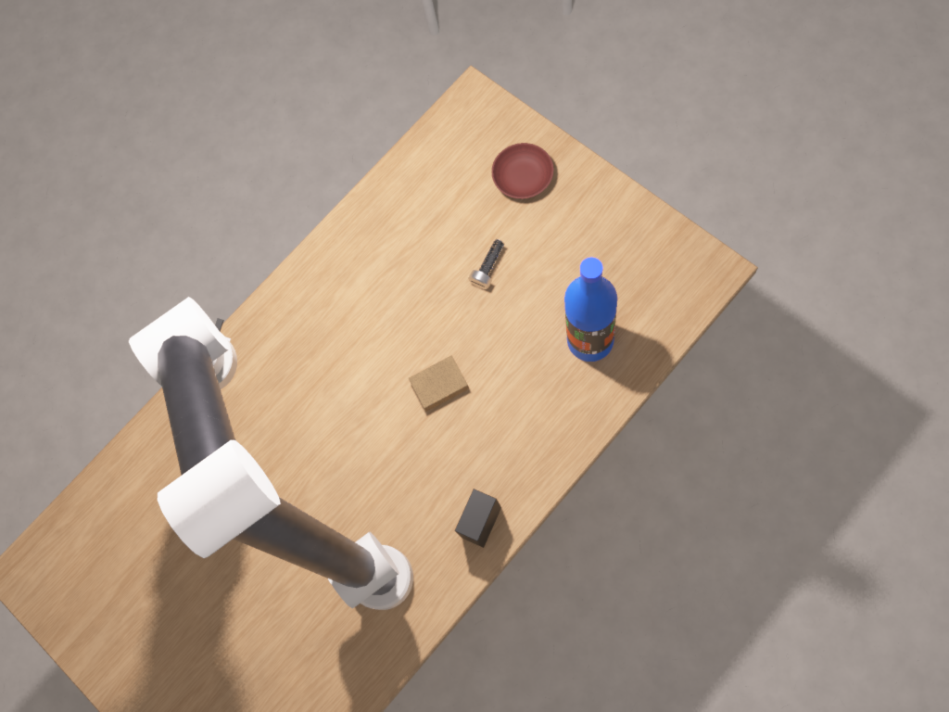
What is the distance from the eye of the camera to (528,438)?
4.960 feet

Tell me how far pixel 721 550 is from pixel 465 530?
1.025 metres

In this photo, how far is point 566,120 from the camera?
2.589 m

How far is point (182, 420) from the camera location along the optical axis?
91.1 centimetres

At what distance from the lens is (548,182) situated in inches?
63.67

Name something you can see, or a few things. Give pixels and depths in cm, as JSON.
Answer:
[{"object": "box", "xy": [478, 518], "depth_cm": 139.3}, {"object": "bolt", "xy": [487, 266], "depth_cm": 157.9}]

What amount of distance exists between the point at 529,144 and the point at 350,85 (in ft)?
3.991

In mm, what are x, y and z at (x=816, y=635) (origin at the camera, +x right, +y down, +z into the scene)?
(764, 625, 2130)

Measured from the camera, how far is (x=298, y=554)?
1019 mm

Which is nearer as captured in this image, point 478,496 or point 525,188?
point 478,496

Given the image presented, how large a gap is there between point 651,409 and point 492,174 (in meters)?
0.914

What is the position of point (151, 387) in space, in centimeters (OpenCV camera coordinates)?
(-84.4, 8.4, 249.0)

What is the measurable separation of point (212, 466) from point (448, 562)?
701 millimetres

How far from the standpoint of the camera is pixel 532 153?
1.649 meters

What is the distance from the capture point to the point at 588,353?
4.914 feet

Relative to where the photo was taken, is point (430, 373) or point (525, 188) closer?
point (430, 373)

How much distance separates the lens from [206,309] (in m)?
2.540
